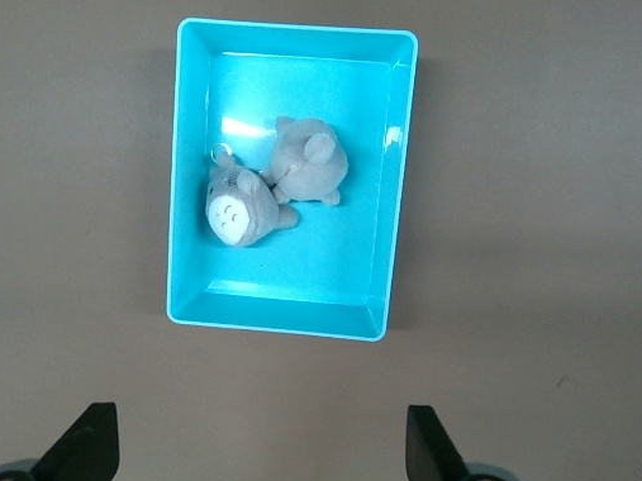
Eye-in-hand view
Prompt: Is distance camera to point (570, 227) smaller than 1000 millimetres? Answer yes or no.
Response: yes

Prompt: More than 200 millimetres between the camera and the blue container located at (294, 29)? Answer yes or no.
Response: yes

